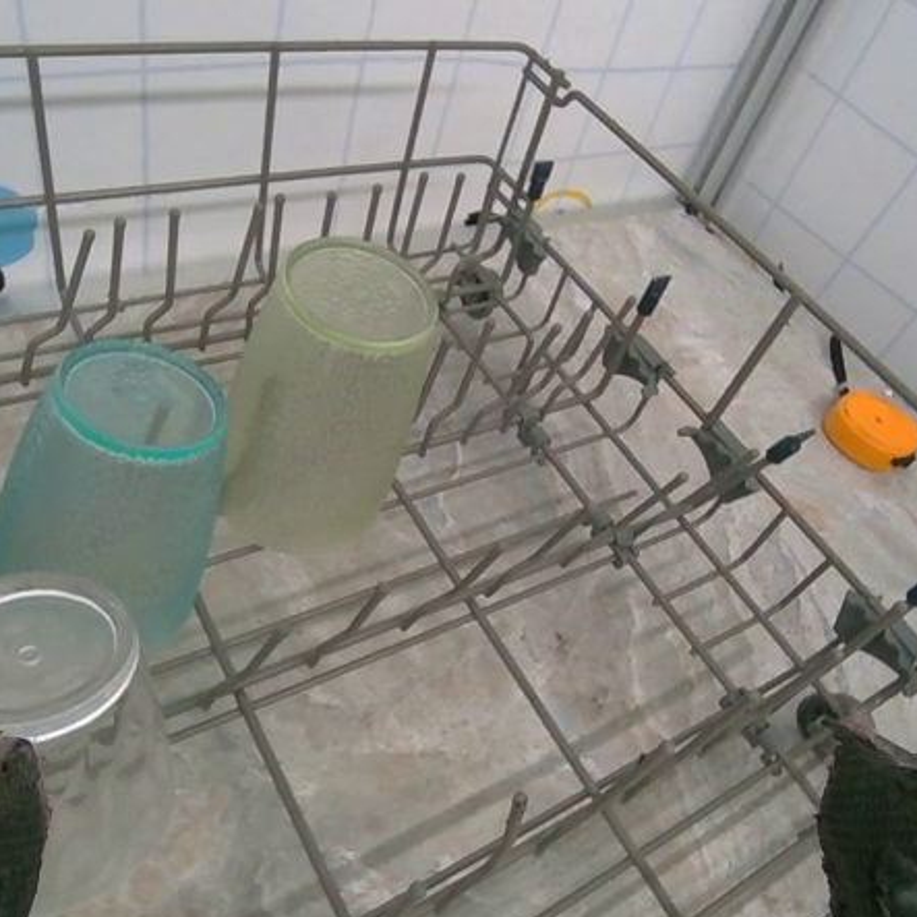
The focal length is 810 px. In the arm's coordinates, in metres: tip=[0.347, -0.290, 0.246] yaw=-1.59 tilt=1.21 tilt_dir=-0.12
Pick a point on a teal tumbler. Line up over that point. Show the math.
Teal tumbler: pixel (116, 487)
Spot straight below the gripper: below the image
Gap right in the image ≈ -0.070 m
Gap up in the image ≈ 0.123 m
Image right, in the arm's axes = (cos(yaw), sin(yaw)) = (cos(-1.59), sin(-1.59)) = (-0.019, -1.000)
Image up, in the arm's axes = (-sin(yaw), cos(yaw)) = (1.000, -0.019)
Move = gap right * image right + gap up * image up = -0.070 * (-0.019, -1.000) + 0.123 * (1.000, -0.019) = (0.124, 0.068) m
Target = tip + move = (0.347, -0.290) + (0.124, 0.068) = (0.471, -0.222) m
Distance to move = sqrt(0.124^2 + 0.068^2) = 0.141 m
Lined up to begin with (within 0.02 m)? 0.141 >= 0.02, so no
